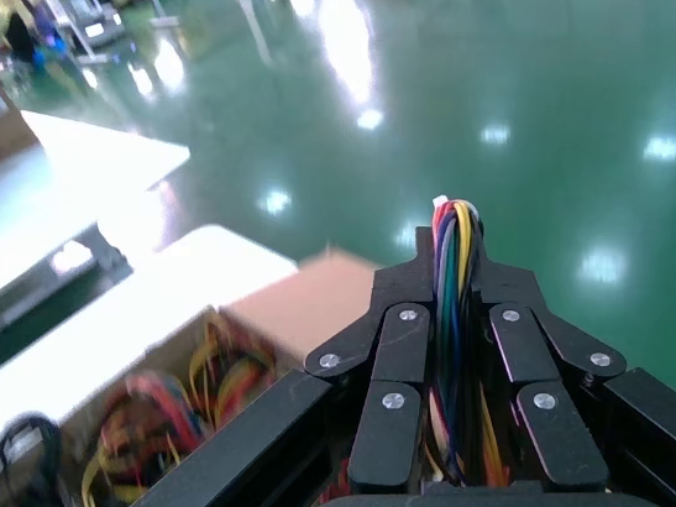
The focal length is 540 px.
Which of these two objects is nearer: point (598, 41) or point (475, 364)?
point (475, 364)

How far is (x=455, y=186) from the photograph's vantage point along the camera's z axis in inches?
82.98

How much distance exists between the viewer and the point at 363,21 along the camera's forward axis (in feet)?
12.568

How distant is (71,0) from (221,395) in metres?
5.747

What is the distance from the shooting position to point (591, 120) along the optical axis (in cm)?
221.6

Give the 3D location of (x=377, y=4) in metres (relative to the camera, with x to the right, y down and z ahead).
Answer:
(0.305, -1.894, 4.046)

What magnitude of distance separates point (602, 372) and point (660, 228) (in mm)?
1874

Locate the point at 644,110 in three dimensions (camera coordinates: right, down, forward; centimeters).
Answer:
(132.7, -62.0, 216.5)

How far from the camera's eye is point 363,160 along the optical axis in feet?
7.941

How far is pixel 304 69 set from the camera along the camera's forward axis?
3397mm

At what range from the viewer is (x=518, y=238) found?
71.10 inches

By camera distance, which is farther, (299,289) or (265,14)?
(265,14)

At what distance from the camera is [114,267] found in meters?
1.453

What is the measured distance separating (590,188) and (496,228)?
40.1 cm

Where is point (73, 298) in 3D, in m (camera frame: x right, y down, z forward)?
(-1.007, 0.173, 2.232)

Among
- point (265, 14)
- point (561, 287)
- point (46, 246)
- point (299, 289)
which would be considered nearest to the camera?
point (299, 289)

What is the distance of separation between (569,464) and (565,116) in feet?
8.241

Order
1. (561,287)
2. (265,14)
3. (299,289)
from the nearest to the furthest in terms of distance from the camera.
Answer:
(299,289) < (561,287) < (265,14)

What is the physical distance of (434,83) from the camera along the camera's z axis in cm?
283.0

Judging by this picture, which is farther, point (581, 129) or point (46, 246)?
point (581, 129)

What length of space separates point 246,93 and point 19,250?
2288mm

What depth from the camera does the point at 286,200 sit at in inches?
91.33

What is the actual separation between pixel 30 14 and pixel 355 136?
3.852 m
